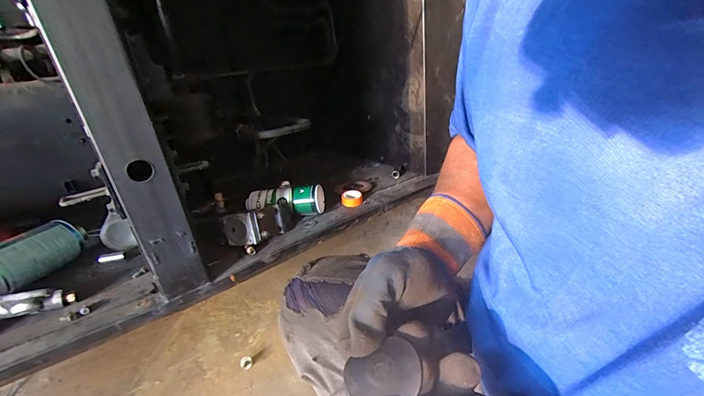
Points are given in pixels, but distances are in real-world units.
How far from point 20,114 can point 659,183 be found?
3.981 ft

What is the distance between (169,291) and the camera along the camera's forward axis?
49.4 cm

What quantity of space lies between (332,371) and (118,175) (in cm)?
36.3

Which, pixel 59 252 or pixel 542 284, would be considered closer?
pixel 542 284

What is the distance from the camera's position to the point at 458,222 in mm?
303

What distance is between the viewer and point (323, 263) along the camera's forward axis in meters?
0.399

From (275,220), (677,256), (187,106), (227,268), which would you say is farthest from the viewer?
(187,106)

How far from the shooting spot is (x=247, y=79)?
0.839 m

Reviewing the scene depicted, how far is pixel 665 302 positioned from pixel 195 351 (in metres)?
1.018

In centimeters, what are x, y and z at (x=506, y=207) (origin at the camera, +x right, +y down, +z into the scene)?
(11.7, 0.7, 23.7)

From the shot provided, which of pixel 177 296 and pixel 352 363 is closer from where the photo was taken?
pixel 352 363

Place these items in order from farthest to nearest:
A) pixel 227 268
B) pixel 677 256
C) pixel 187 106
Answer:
pixel 187 106 > pixel 227 268 > pixel 677 256

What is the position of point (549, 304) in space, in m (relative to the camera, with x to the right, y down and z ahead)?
(0.128, 0.069, 0.202)

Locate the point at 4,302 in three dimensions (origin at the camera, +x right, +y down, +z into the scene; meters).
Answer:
(-0.502, 0.151, 0.451)

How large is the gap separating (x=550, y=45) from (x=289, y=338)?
38.1 cm

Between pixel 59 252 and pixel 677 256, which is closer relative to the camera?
pixel 677 256

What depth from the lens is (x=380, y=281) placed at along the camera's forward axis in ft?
0.749

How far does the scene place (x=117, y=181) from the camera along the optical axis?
1.323 ft

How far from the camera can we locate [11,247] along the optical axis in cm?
54.3

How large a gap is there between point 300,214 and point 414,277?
1.623 ft

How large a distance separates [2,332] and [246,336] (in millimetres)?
543

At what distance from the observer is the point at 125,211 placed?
0.421m

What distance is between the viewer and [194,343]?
905 mm
